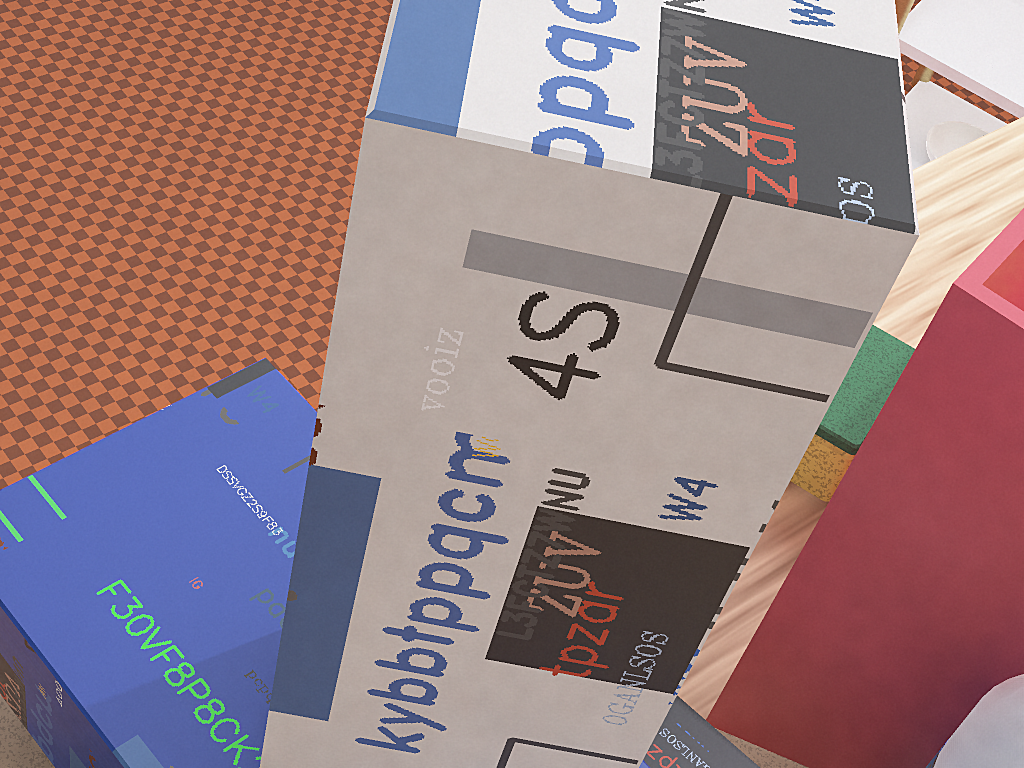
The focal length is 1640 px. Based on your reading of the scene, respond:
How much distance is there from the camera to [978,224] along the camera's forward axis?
2.519 ft

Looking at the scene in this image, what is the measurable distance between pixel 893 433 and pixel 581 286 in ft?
0.836

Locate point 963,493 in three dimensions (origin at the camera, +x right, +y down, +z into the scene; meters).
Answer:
(0.119, 0.029, 0.433)

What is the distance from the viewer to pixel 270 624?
388 millimetres

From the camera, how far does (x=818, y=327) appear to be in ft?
0.667

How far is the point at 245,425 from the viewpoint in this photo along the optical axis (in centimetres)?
42.5

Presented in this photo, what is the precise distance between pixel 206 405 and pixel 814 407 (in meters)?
0.244

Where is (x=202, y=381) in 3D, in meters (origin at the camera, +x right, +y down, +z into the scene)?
(-0.296, -0.002, 1.573)

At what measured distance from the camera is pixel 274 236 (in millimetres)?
1716

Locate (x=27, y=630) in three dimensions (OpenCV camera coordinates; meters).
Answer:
(-0.111, 0.056, 0.375)

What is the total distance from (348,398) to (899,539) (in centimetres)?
27.2

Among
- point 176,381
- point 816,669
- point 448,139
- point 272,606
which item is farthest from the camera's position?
point 176,381

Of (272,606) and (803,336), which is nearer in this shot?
(803,336)

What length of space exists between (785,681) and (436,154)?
1.206ft

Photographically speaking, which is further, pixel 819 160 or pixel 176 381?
pixel 176 381

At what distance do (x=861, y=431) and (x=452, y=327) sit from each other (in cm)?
43.0

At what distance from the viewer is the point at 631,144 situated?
19.0 centimetres

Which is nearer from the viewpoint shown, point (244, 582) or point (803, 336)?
point (803, 336)

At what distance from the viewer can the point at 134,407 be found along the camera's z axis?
153.7 cm

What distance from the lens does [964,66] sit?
68.17 inches

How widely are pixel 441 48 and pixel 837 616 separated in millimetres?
332

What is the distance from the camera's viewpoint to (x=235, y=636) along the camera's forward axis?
0.385 metres

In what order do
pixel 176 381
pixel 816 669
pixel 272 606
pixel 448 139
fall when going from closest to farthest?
1. pixel 448 139
2. pixel 272 606
3. pixel 816 669
4. pixel 176 381
